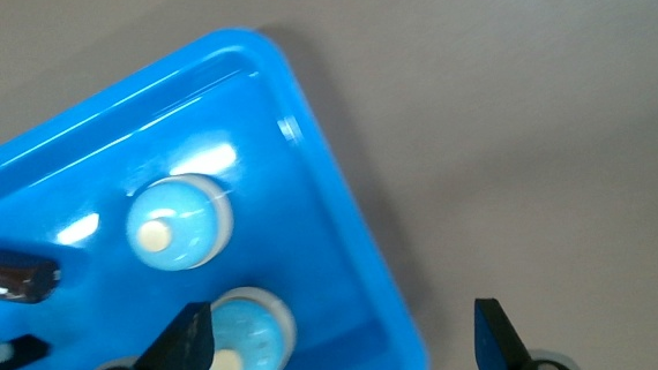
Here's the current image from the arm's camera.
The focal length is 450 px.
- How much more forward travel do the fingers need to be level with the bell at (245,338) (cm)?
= 10.6
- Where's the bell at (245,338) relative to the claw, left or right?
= left
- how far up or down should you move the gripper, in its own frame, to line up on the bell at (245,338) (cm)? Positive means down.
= 7.3
